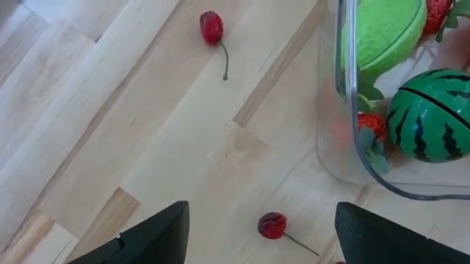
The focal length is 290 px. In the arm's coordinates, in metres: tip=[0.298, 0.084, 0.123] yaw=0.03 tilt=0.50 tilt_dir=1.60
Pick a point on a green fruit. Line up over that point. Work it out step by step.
Green fruit: at (440, 119)
Spot straight below the gripper: (250, 210)
Error right in the image ≈ 0.115 m
Error up in the image ≈ 0.056 m
Image right, in the arm's axes = (cos(yaw), sin(yaw)) = (cos(0.03), sin(0.03)) = (1.000, 0.030)
Image up, in the arm's axes = (-sin(yaw), cos(yaw)) = (-0.030, 1.000)
Move = error right × image right + error up × image up = 0.115 × (1.000, 0.030) + 0.056 × (-0.030, 1.000) = (0.113, 0.059) m
New position = tip + move = (0.298, 0.084) + (0.113, 0.059) = (0.411, 0.143) m
Length of the move = √(0.113² + 0.059²) = 0.127 m
Lined up already (within 0.02 m)? 0.127 ≥ 0.02, so no
